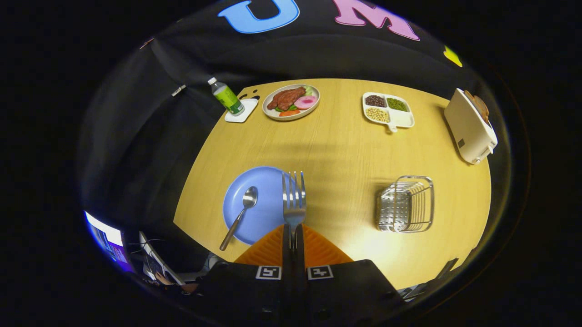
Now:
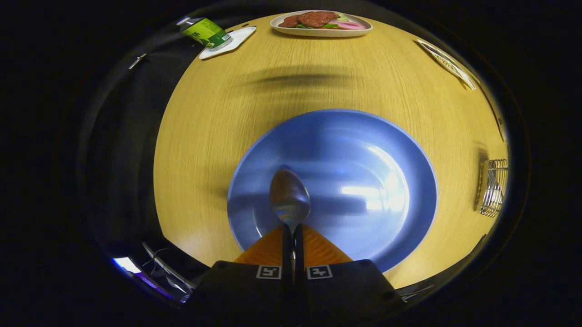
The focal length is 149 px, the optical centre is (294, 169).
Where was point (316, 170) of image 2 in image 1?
[258, 191]
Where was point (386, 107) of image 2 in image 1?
[296, 166]
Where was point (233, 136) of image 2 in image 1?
[234, 174]
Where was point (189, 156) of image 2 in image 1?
[212, 179]
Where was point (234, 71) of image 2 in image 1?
[241, 141]
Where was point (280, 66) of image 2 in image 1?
[260, 143]
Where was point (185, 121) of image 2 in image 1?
[213, 161]
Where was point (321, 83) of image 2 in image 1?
[272, 155]
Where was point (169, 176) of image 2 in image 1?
[197, 187]
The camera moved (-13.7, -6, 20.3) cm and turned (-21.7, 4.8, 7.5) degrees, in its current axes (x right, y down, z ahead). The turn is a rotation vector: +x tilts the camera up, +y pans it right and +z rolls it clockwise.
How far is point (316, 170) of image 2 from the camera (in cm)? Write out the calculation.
In image 1: (258, 191)
Lens distortion: small
With the camera's turn undone = (258, 191) rotated by (21.7, -4.8, -7.5) degrees = (243, 139)
Disparity in x = 243 - 316 = -73 px
Pixels from centre = 243 - 294 = -51 px
Depth = (focal length × move right - pixels from centre × move ahead) / disparity = (149 × (-13.7) - (-51) × 20.3) / (-73) = (-2041.3 - (-1035.3)) / (-73) = -1006 / (-73) = 13.8 cm
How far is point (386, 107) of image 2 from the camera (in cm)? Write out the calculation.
In image 1: (296, 166)
Lens distortion: too large to triangulate
Depth ≈ 12.9 cm
